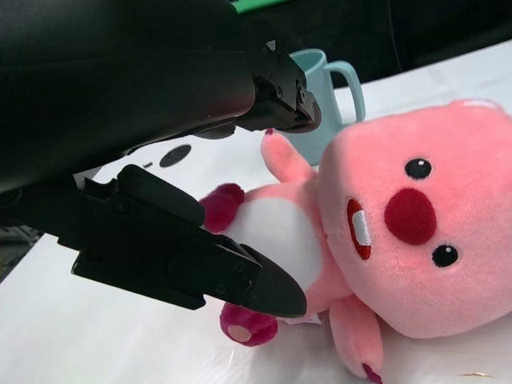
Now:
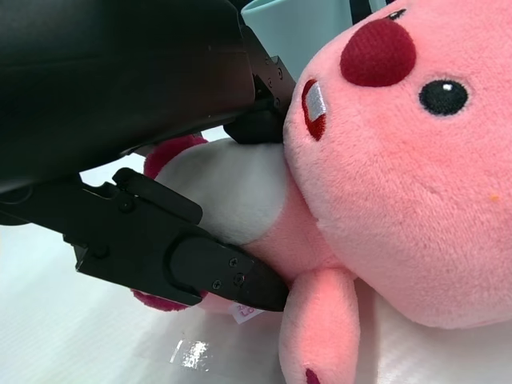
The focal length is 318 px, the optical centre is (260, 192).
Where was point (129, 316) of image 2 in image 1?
[207, 348]
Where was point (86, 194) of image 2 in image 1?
on the gripper
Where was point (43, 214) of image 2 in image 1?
on the gripper
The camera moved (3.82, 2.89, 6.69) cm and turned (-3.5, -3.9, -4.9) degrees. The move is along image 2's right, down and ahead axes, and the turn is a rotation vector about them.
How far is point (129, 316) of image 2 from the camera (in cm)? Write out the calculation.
Match in image 1: (207, 348)
Lens distortion: small
Corrected for the turn = (207, 348) rotated by (3.5, 3.9, 4.9) degrees = (218, 319)
Shift in x = 218 − 129 = 89 px
Pixels from centre = 218 − 260 = -42 px
Depth = (focal length × move right − pixels from centre × move ahead) / shift = (318 × 3.82 − (-42) × 6.69) / 89 = (1214.76 − (-280.98)) / 89 = 1495.74 / 89 = 16.8 cm
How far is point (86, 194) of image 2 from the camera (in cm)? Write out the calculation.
Match in image 1: it moves with the camera, so can't triangulate
Depth by eye ≈ 7.2 cm
